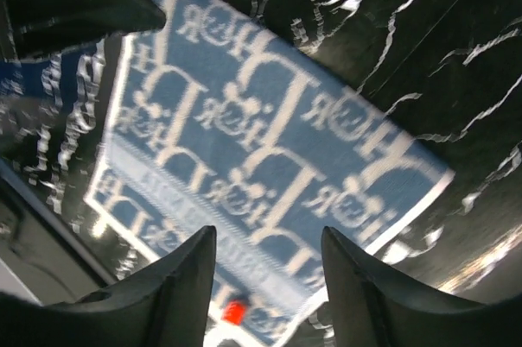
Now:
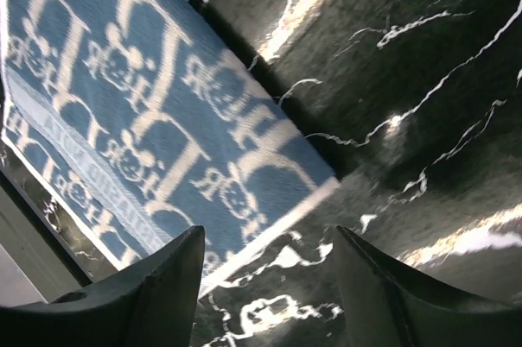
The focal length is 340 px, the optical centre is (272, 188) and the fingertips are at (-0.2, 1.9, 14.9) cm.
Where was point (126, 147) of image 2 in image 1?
[234, 184]
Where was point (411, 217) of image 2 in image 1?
[510, 189]
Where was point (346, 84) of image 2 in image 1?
[441, 94]
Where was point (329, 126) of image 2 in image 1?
[430, 129]
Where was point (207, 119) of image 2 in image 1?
[325, 144]
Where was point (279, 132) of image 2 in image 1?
[401, 140]
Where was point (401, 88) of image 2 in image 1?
[486, 90]
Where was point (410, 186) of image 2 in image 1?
[504, 164]
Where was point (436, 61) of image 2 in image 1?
[513, 66]
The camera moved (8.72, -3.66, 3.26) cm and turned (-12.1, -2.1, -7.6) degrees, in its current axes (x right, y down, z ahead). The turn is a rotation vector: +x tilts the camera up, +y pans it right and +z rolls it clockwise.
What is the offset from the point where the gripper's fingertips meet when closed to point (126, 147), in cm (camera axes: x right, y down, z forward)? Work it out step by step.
Same point in image 1: (234, 184)
Lens distortion: small
Corrected for the turn = (234, 184) rotated by (12.1, 2.1, 7.6) degrees = (251, 107)
Disparity in x = 251 - 126 = 125 px
Pixels from centre = 251 - 272 = -21 px
Depth = (focal length * move right - pixels from centre * move ahead) / disparity = (340 * 8.72 - (-21) * 3.26) / 125 = (2964.8 - (-68.46)) / 125 = 3033.26 / 125 = 24.3 cm
Right of the camera = (x - centre x) * depth / focal length = (126 - 272) * 24.3 / 340 = -10.4 cm
Down from the camera = (y - centre y) * depth / focal length = (147 - 188) * 24.3 / 340 = -2.9 cm
Offset = (right, down, depth) - fingertips = (-10.4, -2.9, 24.3) - (-0.2, 1.9, 14.9) = (-10.2, -4.8, 9.4) cm
Is that point where the fingertips would close? no
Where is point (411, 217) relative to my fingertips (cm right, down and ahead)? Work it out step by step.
Same point in image 1: (510, 189)
Lens distortion: small
Corrected for the turn = (510, 189) rotated by (12.1, 2.1, 7.6) degrees = (535, 149)
Disparity in x = 535 - 411 = 124 px
Pixels from centre = 535 - 272 = 263 px
Depth = (focal length * move right - pixels from centre * move ahead) / disparity = (340 * 8.72 - 263 * 3.26) / 124 = (2964.8 - 857.38) / 124 = 2107.42 / 124 = 17.0 cm
Right of the camera = (x - centre x) * depth / focal length = (411 - 272) * 17.0 / 340 = 7.0 cm
Down from the camera = (y - centre y) * depth / focal length = (217 - 188) * 17.0 / 340 = 1.4 cm
Offset = (right, down, depth) - fingertips = (7.0, 1.4, 17.0) - (-0.2, 1.9, 14.9) = (7.2, -0.5, 2.1) cm
Is that point where the fingertips would close? no
